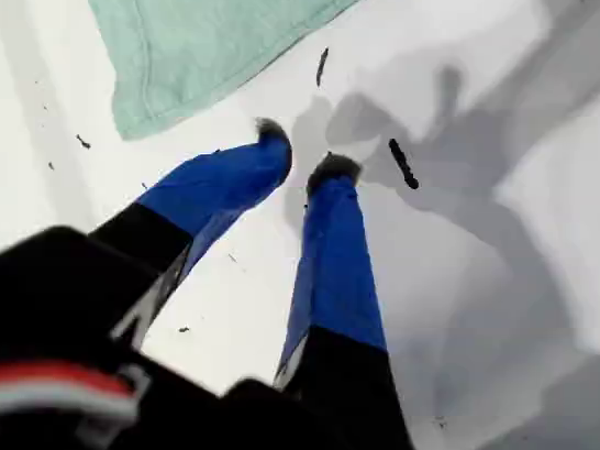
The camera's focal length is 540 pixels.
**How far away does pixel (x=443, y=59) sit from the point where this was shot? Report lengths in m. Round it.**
Approx. 0.14 m.

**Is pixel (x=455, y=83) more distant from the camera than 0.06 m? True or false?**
True.

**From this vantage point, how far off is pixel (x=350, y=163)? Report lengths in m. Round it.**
Approx. 0.17 m.

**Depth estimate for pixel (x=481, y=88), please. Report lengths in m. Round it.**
Approx. 0.14 m.

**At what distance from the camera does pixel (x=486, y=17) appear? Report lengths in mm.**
Approx. 135 mm.

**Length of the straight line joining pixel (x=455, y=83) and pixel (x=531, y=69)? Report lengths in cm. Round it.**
Approx. 2 cm.

